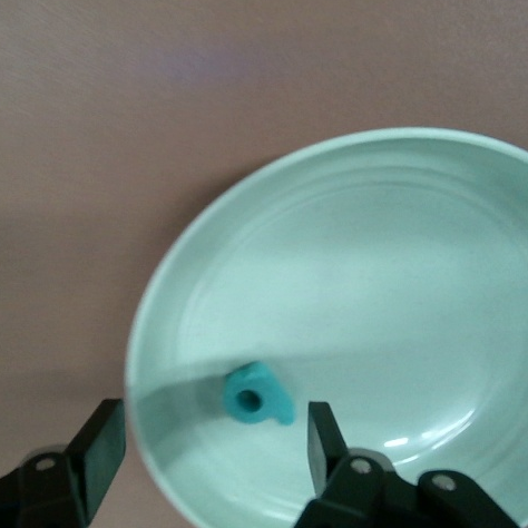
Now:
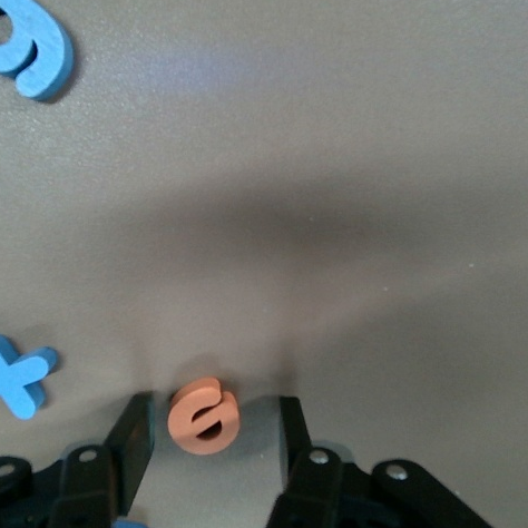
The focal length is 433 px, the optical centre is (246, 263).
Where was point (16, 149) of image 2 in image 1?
out of view
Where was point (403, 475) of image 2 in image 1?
on the gripper
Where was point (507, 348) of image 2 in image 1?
out of view
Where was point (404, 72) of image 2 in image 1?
out of view
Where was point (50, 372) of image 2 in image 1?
out of view
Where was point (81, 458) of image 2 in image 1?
on the gripper
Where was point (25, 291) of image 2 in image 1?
out of view
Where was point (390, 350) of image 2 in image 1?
out of view
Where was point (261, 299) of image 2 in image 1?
out of view
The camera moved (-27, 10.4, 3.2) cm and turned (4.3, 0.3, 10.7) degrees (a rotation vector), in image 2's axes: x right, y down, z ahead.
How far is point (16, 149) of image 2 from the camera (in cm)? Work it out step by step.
In image 1: out of view, so can't triangulate
Depth ≈ 13.4 cm
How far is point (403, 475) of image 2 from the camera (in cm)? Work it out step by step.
In image 1: it moves with the camera, so can't triangulate
Depth ≈ 10.4 cm
